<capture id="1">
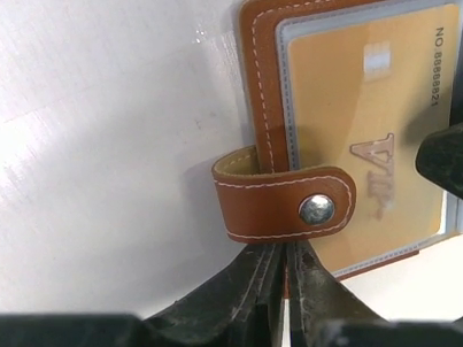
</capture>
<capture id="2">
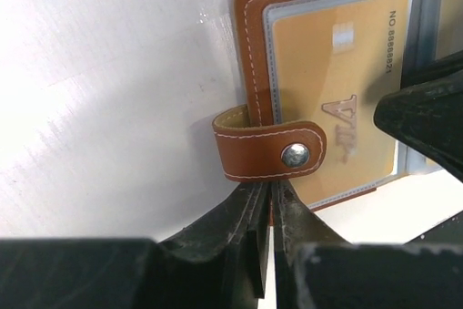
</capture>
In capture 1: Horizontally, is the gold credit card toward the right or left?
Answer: right
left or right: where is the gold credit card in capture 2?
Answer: right
